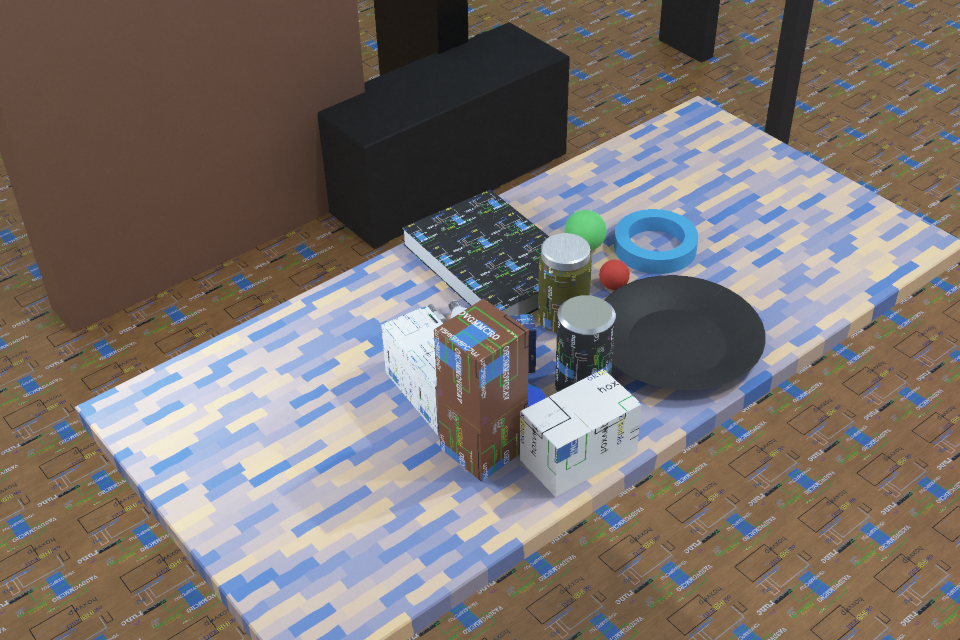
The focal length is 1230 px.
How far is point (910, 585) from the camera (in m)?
2.39
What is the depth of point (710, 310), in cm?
157.3
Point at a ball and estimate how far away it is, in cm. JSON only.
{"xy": [614, 274], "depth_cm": 159.1}
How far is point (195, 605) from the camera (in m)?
2.38
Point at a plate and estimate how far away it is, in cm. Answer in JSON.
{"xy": [684, 332], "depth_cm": 154.9}
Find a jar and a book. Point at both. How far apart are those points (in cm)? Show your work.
Jar: pixel (562, 275), depth: about 148.6 cm
Book: pixel (482, 252), depth: about 163.5 cm
Gap in the image plane: about 10.3 cm
Depth gap = 163.5 - 148.6 = 14.9 cm
Straight-line distance = sqrt(gap in the image plane^2 + depth gap^2) = sqrt(10.3^2 + 14.9^2) = 18.1 cm
